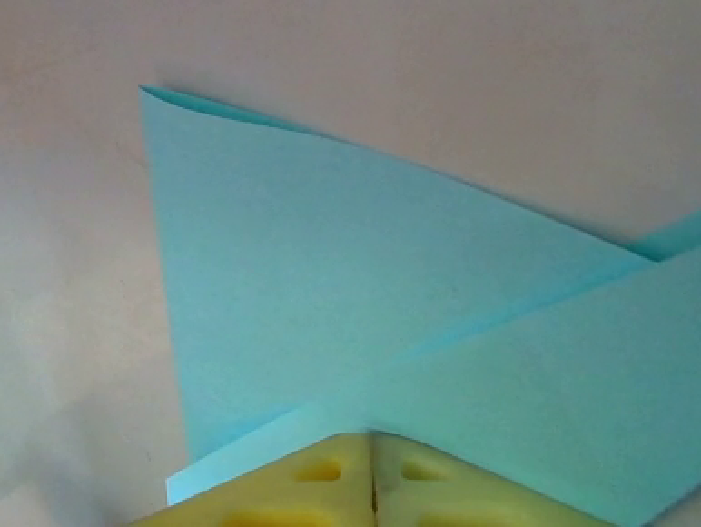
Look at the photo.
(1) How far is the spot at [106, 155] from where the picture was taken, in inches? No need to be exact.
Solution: 5 in
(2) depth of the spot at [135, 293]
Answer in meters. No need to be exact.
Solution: 0.13 m
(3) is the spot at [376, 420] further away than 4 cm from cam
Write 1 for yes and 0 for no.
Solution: 1
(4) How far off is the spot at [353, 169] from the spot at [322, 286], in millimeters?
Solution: 17 mm
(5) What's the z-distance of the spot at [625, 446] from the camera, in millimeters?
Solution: 67 mm
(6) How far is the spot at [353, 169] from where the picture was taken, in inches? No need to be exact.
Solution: 3 in
